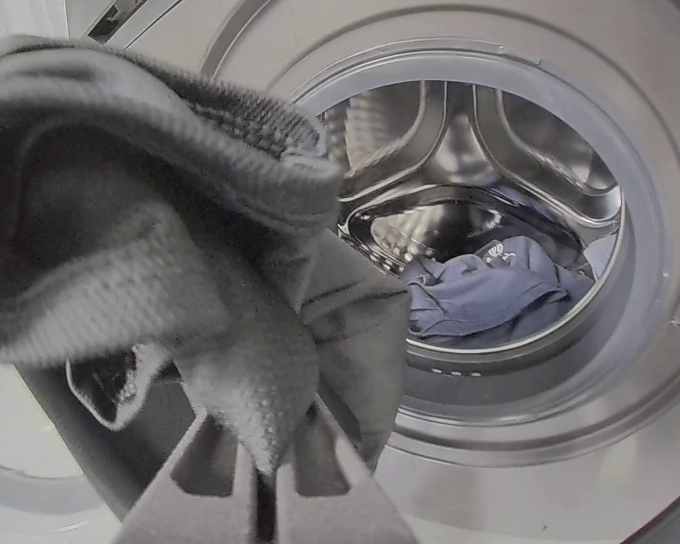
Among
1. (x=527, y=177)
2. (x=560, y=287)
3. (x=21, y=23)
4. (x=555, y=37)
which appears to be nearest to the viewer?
(x=555, y=37)

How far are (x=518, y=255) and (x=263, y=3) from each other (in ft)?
1.392

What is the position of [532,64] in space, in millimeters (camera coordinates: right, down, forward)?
(103, -96, 145)

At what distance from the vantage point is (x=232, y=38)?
0.630 feet

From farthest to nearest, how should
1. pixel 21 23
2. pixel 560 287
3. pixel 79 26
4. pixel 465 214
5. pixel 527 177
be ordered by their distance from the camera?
pixel 21 23, pixel 465 214, pixel 527 177, pixel 560 287, pixel 79 26

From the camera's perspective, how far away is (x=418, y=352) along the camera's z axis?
398 millimetres

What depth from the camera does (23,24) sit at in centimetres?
86.0

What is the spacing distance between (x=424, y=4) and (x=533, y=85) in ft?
0.235

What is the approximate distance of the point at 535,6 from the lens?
0.425ft

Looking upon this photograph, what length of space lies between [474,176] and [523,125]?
0.326ft

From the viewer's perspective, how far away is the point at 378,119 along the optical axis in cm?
48.6

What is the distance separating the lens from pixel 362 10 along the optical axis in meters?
0.159

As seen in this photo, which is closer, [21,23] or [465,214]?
[465,214]

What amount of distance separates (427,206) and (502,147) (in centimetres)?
15.7

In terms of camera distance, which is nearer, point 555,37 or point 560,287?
point 555,37

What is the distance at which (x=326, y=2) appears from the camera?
161 mm

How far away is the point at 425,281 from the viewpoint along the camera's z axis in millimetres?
470

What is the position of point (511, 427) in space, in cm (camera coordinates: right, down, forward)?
(16.1, 14.8, 31.0)

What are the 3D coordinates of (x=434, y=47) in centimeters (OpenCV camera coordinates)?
(5.6, -11.4, 15.7)

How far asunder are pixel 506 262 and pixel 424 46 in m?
0.370

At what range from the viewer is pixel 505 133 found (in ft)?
1.375

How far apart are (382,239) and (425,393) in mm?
342

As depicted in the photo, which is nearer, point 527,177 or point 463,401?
point 463,401
